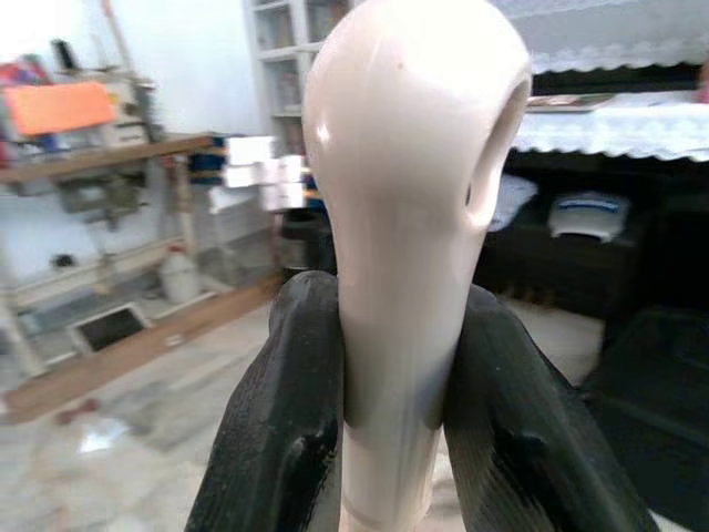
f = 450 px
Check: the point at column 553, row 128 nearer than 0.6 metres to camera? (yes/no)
no
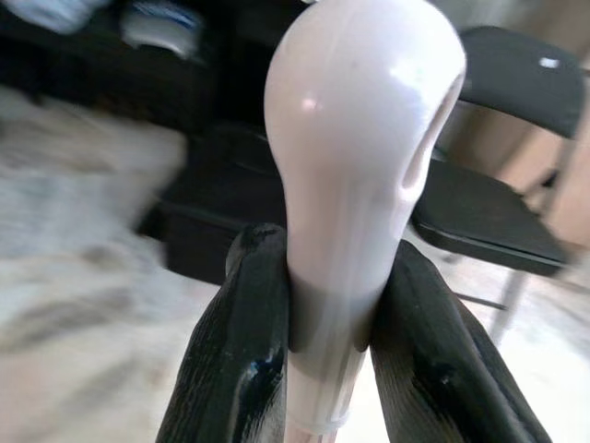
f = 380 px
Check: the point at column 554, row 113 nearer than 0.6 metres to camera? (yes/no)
no
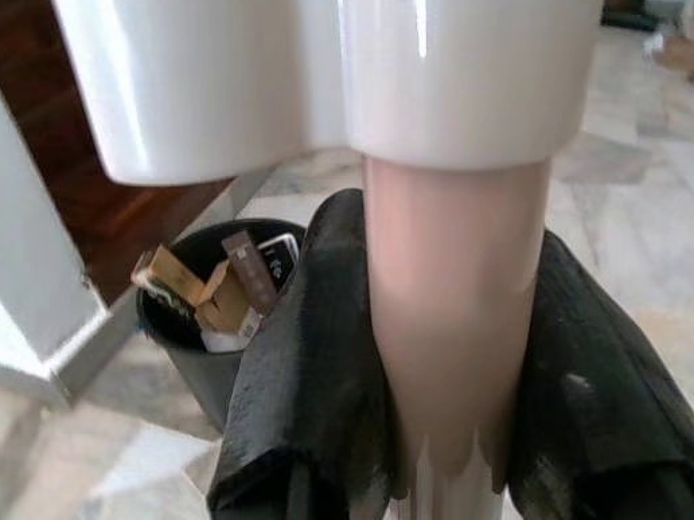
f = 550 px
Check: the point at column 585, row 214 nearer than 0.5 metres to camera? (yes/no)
no
